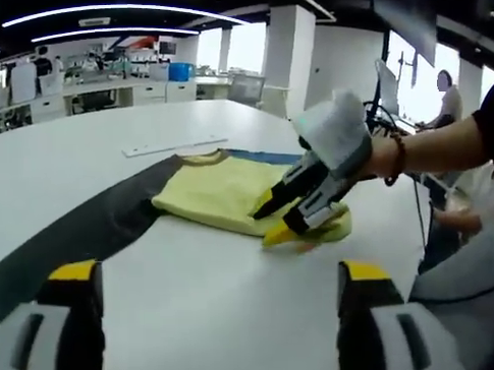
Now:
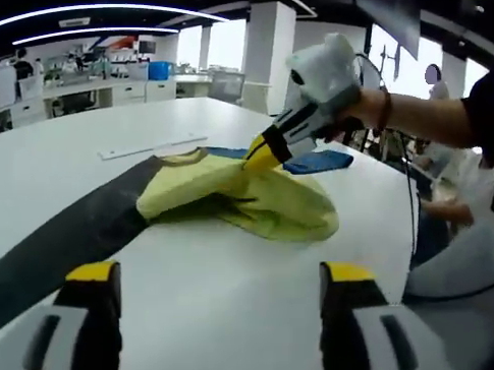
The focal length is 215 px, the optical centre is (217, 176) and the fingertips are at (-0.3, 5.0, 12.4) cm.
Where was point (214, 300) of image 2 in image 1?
[228, 294]
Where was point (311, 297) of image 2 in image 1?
[327, 296]
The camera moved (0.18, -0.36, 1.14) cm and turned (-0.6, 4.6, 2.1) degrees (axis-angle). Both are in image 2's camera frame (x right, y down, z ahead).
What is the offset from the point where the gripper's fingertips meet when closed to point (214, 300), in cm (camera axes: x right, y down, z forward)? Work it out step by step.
In image 1: (228, 294)
Lens distortion: too large to triangulate
Depth by eye ≈ 19.2 cm
Right of the camera ≈ -0.3 cm
Down from the camera ≈ 12.6 cm
Offset = (right, down, depth) - fingertips = (-0.3, 12.6, 19.2) - (-0.3, 5.0, 12.4) = (0.0, 7.6, 6.8) cm
Would closing now pinch that exact spot? no
